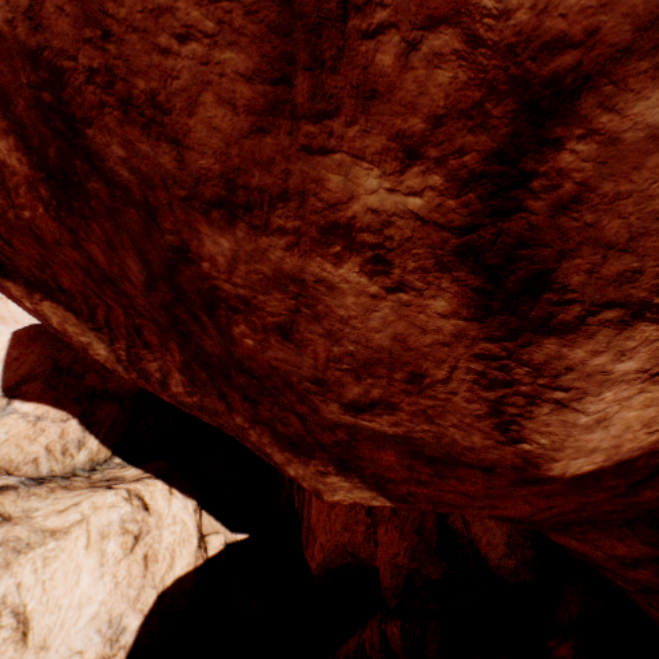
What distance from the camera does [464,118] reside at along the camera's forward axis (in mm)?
987

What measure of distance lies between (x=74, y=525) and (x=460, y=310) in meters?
9.79

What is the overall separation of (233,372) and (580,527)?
93.8 inches

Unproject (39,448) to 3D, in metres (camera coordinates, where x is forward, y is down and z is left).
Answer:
(9.86, 2.59, 6.21)

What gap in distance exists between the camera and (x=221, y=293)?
73.3 inches

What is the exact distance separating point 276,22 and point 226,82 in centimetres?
22

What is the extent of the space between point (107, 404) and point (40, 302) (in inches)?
364

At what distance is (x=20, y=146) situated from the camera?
6.04ft

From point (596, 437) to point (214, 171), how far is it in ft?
5.47

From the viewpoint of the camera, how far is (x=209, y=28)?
1.11m

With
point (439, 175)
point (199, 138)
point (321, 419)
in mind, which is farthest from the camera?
point (321, 419)

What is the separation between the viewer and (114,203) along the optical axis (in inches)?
70.9

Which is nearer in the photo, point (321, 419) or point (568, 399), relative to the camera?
point (568, 399)

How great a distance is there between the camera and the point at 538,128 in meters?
0.94

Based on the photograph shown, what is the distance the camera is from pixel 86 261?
2324mm

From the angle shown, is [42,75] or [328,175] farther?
[42,75]

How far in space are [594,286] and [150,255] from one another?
68.1 inches

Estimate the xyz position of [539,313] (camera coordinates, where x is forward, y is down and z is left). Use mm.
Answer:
(1261, -48, -649)

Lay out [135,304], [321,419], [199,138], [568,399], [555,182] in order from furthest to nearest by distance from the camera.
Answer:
[135,304]
[321,419]
[568,399]
[199,138]
[555,182]

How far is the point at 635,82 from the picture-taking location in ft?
2.69

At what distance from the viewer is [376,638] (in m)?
7.89

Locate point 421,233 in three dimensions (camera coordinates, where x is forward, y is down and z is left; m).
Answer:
(1.23, -0.28, -0.27)

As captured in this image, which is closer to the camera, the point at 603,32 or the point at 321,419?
the point at 603,32
